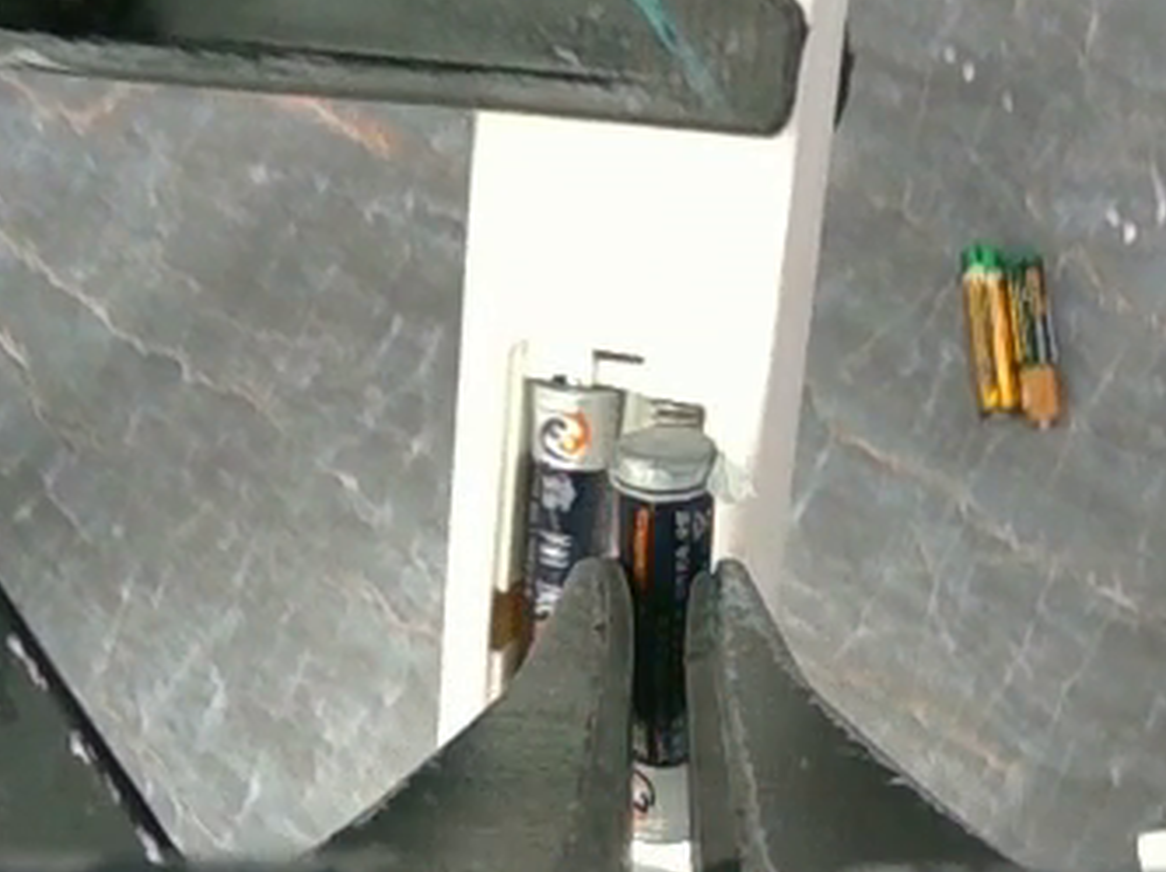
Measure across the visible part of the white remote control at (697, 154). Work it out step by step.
Physical size: about 3.7 cm
Endpoints: (476, 141), (829, 162)
Apparent size = sqrt((829 - 476)^2 + (162 - 141)^2) = 354 px
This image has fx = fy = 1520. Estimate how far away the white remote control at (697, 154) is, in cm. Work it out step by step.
Depth = focal length * physical size / apparent size = 1520 * 3.7 / 354 = 15.9 cm
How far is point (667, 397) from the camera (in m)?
0.16
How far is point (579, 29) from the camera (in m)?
0.15
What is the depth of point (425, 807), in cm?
8.7
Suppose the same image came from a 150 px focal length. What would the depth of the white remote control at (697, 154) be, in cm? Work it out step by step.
Depth = focal length * physical size / apparent size = 150 * 3.7 / 354 = 1.6 cm
